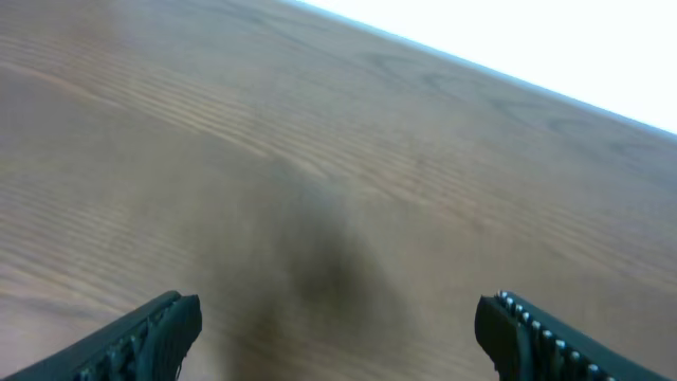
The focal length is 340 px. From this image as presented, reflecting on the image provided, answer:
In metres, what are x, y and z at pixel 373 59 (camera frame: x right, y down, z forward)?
(0.049, -0.198, 0.516)

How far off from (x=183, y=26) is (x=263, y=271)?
14.42 inches

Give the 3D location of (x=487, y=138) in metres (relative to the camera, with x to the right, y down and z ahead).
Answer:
(0.197, -0.072, 0.464)

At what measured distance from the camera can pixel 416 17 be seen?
0.549m

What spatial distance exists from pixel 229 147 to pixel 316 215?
0.116 meters

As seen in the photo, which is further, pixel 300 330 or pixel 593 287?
pixel 593 287

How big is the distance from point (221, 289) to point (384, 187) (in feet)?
0.621

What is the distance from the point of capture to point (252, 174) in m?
0.338

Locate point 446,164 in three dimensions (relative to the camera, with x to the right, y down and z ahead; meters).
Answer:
(0.126, -0.032, 0.412)

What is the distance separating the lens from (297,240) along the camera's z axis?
0.307 meters

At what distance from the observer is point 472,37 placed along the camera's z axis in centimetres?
55.3

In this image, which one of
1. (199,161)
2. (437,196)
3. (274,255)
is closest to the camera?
(274,255)

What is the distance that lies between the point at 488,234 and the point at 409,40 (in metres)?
0.371

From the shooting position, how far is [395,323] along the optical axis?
0.283 meters

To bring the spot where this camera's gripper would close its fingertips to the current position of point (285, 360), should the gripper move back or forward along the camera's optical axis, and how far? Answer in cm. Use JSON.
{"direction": "forward", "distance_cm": 15.2}

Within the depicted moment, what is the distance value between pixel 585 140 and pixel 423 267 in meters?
0.385

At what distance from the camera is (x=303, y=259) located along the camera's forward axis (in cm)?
29.7

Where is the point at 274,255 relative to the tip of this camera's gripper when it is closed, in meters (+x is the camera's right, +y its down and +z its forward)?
(-0.056, 0.021, 0.198)

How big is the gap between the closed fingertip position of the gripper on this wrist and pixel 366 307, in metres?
0.202

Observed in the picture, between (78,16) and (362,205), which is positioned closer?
(362,205)

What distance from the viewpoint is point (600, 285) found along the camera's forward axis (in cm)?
35.7

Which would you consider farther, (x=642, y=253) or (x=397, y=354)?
(x=642, y=253)

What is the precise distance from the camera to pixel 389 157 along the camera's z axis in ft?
1.303

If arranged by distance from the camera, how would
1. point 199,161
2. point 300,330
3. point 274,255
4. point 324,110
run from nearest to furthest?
point 300,330 → point 274,255 → point 199,161 → point 324,110

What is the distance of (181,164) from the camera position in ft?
1.066

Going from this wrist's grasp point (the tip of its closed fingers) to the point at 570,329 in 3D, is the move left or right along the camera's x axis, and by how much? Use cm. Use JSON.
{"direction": "right", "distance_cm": 4.9}

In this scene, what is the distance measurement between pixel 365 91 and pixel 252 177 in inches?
8.36
